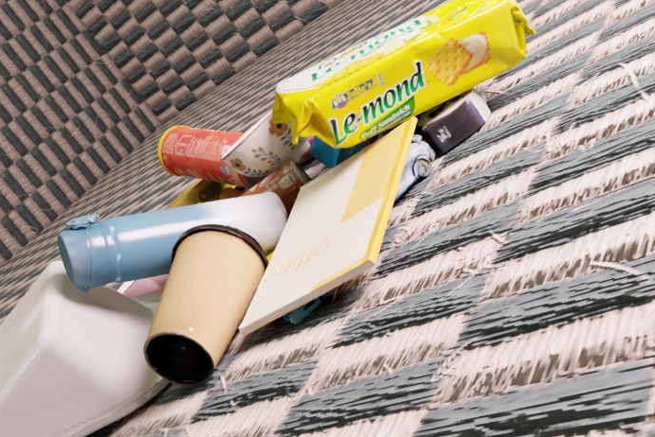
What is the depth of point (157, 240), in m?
0.801
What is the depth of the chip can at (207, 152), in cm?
113.6
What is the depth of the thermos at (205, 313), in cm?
75.4
